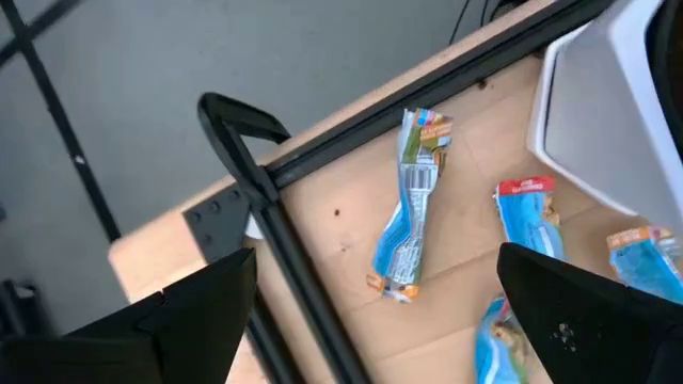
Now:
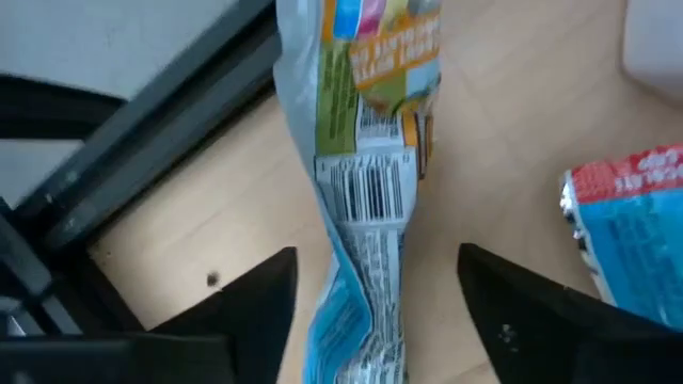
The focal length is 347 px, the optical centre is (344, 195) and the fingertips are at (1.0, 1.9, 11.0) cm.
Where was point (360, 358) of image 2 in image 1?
[404, 244]
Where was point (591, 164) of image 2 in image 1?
[507, 181]
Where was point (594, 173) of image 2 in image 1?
[507, 184]
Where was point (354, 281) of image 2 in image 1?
[407, 211]
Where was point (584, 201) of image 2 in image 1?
[501, 195]
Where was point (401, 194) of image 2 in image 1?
[430, 181]
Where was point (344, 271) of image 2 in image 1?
[403, 207]
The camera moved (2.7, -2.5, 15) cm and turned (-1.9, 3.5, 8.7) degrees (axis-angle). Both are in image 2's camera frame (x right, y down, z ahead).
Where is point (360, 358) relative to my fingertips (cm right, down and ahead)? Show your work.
Same point in image 1: (404, 244)
Lens distortion: small
With the camera's turn undone = (404, 244) rotated by (1.9, -3.5, -8.7) degrees = (388, 224)
Parallax in y = 224 - 358 = -134 px
Pixels from centre = 224 - 195 = 29 px
Depth = (focal length * move down - pixels from centre * move ahead) / parallax = (347 * (-2.5) - 29 * 15) / (-134) = (-867.5 - 435) / (-134) = -1302.5 / (-134) = 9.7 cm
Right of the camera = (x - centre x) * depth / focal length = (360 - 344) * 9.7 / 347 = 0.4 cm
Down from the camera = (y - centre y) * depth / focal length = (358 - 195) * 9.7 / 347 = 4.6 cm
From the fingertips = (right, down, depth) - fingertips = (0.4, 4.6, 9.7) - (1.0, 1.9, 11.0) = (-0.6, 2.7, -1.3) cm
Between the fingers? no
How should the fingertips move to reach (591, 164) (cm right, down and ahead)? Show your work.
Same point in image 1: (507, 181)
Lens distortion: small
With the camera's turn undone = (507, 181) rotated by (1.9, -3.5, -8.7) degrees = (478, 148)
Parallax in x = 478 - 591 = -113 px
Pixels from centre = 478 - 344 = 134 px
Depth = (focal length * move right - pixels from centre * move ahead) / parallax = (347 * 2.7 - 134 * 15) / (-113) = (936.9 - 2010) / (-113) = -1073.1 / (-113) = 9.5 cm
Right of the camera = (x - centre x) * depth / focal length = (591 - 344) * 9.5 / 347 = 6.8 cm
Down from the camera = (y - centre y) * depth / focal length = (164 - 195) * 9.5 / 347 = -0.8 cm
From the fingertips = (right, down, depth) - fingertips = (6.8, -0.8, 9.5) - (1.0, 1.9, 11.0) = (5.8, -2.7, -1.5) cm
Between the fingers? no
